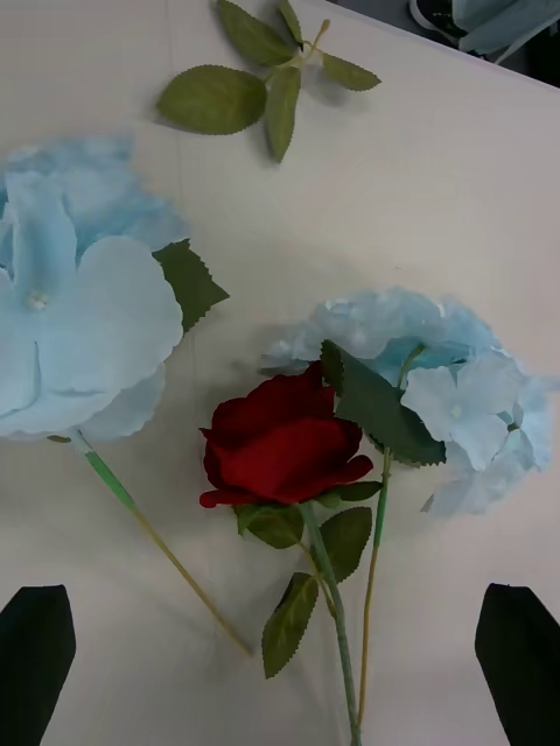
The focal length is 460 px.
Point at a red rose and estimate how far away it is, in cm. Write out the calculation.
Location: (282, 438)
Opposite edges: (253, 390), (293, 502)
Apparent size = sqrt((293 - 253)**2 + (502 - 390)**2) = 119 px
Real size ~ 5.8 cm
Distance = focal length * real size / apparent size = 460 * 5.8 / 119 = 22.4 cm
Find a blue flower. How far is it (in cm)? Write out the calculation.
Location: (469, 408)
Opposite edges: (434, 438), (497, 353)
Apparent size = sqrt((497 - 434)**2 + (438 - 353)**2) = 106 px
Real size ~ 5.2 cm
Distance = focal length * real size / apparent size = 460 * 5.2 / 106 = 22.6 cm
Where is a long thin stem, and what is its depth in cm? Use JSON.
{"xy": [306, 511], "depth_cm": 25.8}
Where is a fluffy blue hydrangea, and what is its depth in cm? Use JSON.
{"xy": [490, 423], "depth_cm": 22.5}
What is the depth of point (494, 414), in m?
0.223
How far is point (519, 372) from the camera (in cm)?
22.0
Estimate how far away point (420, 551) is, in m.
0.329
